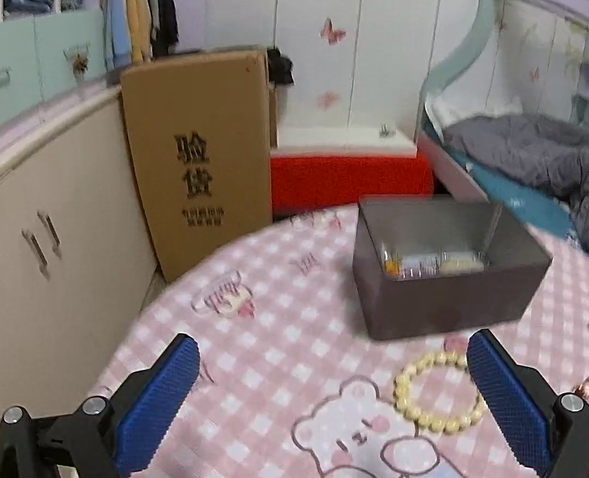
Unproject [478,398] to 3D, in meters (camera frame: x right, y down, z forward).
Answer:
(0.123, 0.110, 0.185)

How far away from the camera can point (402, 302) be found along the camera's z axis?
20.8cm

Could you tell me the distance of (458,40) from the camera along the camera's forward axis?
1.36 metres

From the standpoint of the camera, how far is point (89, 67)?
0.80 metres

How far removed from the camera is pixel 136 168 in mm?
997

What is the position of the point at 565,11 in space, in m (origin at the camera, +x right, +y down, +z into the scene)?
(1.531, -1.373, 1.117)

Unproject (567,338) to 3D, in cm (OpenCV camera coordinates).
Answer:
(23.6, 8.9, 21.2)

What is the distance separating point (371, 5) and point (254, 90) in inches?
36.55

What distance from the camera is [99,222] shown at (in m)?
0.83

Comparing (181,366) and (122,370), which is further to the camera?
(122,370)

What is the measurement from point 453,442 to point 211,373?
0.549ft

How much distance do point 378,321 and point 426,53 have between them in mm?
1672

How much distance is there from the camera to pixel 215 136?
0.96 metres

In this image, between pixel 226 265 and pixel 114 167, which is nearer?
pixel 226 265

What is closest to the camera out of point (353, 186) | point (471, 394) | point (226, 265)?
point (471, 394)

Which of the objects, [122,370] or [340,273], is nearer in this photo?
[122,370]

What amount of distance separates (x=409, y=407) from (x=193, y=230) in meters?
1.06

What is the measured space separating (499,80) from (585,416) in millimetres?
2010

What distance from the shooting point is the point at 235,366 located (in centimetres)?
22.1

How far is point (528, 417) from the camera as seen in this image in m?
0.06

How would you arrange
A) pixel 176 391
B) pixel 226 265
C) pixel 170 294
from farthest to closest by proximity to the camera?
pixel 226 265 > pixel 170 294 > pixel 176 391

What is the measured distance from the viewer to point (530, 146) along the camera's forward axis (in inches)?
43.97

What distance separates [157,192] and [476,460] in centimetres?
110.8
